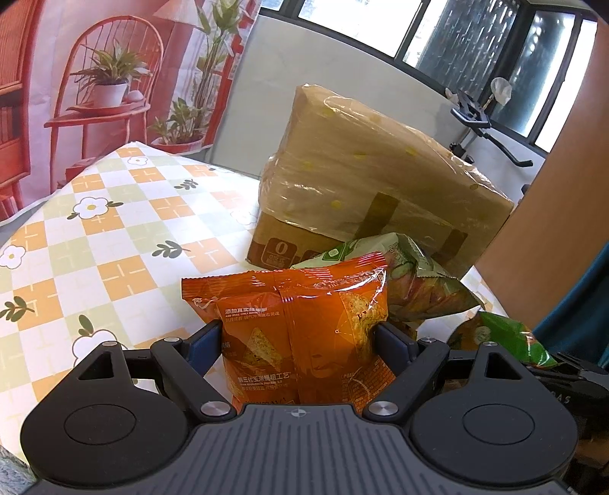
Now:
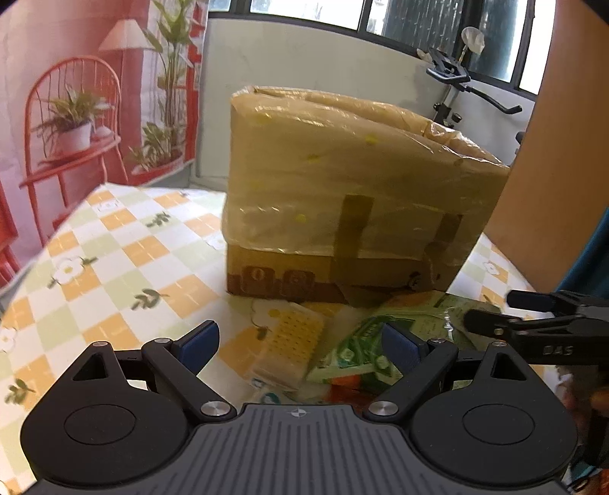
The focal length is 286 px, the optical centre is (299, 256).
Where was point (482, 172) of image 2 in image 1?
[491, 200]
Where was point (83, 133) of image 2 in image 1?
[117, 91]
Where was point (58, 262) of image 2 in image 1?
[82, 198]
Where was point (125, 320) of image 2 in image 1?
[144, 263]
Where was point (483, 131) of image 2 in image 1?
[493, 177]
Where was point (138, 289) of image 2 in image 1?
[161, 239]
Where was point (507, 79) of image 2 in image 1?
[525, 134]
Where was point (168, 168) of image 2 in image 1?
[186, 147]
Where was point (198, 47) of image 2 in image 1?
[243, 38]
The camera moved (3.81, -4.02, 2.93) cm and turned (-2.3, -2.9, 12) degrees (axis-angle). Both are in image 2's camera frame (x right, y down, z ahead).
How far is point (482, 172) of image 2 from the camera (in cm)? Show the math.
Same point in image 1: (491, 200)
Lens distortion: too large to triangulate
Depth by eye ≈ 23.4 cm
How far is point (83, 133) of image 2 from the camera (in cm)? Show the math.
Same point in image 1: (117, 91)
Lens distortion: too large to triangulate
Depth by eye ≈ 69.1 cm
